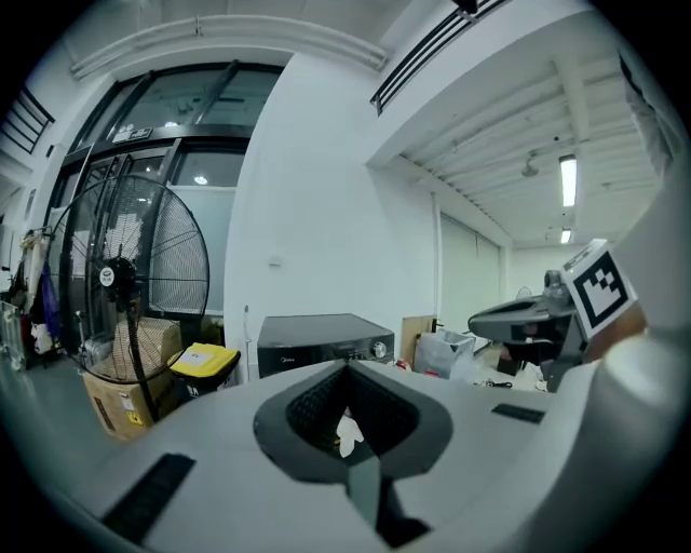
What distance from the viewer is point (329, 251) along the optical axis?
1.364 metres

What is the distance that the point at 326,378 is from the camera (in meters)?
0.085

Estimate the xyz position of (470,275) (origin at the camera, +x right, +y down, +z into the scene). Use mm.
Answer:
(2335, -52, 2603)

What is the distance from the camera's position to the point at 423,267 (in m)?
1.845

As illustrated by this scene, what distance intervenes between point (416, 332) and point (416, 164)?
6.898 feet

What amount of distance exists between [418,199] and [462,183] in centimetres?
88.6

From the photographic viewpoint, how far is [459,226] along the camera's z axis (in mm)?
2482

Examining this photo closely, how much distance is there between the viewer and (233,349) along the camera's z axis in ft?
3.351

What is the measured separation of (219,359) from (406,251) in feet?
6.288

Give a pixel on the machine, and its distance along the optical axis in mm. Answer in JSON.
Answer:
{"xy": [323, 331], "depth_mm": 705}

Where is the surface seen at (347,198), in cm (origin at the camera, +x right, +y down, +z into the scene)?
(2.2, -75.4, 143.2)

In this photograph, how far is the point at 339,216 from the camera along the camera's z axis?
1.402 meters

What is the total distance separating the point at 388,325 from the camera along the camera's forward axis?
161.7 cm

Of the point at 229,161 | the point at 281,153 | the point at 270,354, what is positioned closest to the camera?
the point at 270,354

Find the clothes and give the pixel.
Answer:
(349, 433)

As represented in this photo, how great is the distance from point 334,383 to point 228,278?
4.142 ft

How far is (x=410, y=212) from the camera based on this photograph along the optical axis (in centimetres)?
177.9

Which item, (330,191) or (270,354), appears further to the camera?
(330,191)

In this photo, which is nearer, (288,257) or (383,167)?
(288,257)
